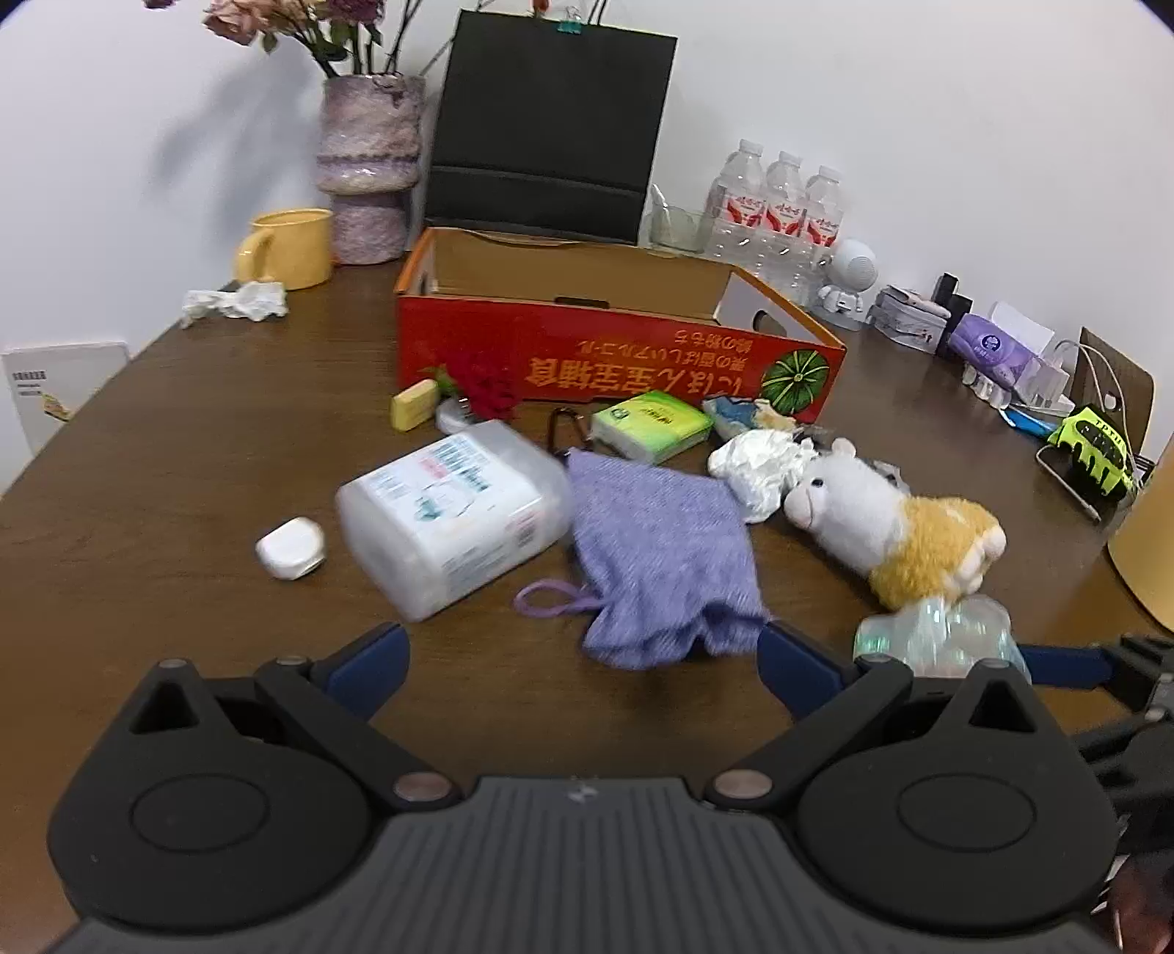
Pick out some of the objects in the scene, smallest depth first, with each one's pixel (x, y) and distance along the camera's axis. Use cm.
- white bottle cap: [296, 547]; 21.7 cm
- purple cloth pouch: [665, 557]; 23.5 cm
- plush alpaca toy: [909, 550]; 23.7 cm
- crumpled white tissue: [759, 467]; 30.2 cm
- small yellow block: [417, 403]; 31.5 cm
- red cardboard box: [569, 321]; 33.7 cm
- crumpled white tissue: [254, 301]; 43.6 cm
- yellow mug: [291, 247]; 47.3 cm
- ceramic vase: [369, 150]; 49.6 cm
- white plastic bottle: [734, 207]; 64.2 cm
- white plastic bottle: [824, 209]; 65.3 cm
- clear water bottle: [781, 224]; 65.9 cm

